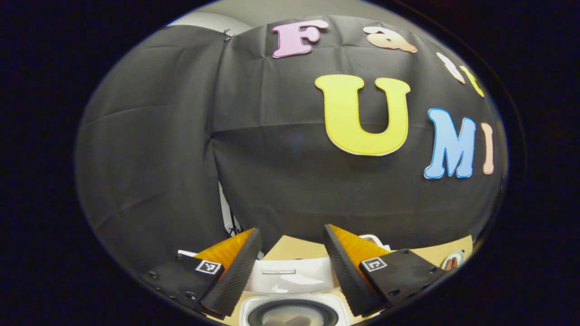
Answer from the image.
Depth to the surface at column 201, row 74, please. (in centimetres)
approx. 48.6 centimetres
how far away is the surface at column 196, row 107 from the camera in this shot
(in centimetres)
approx. 52.2 centimetres
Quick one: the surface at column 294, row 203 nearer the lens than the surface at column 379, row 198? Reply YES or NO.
NO
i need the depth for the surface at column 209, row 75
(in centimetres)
approx. 52.5 centimetres
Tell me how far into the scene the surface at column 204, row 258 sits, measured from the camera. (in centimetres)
approx. 7.2 centimetres
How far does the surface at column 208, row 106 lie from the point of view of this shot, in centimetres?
approx. 57.6 centimetres
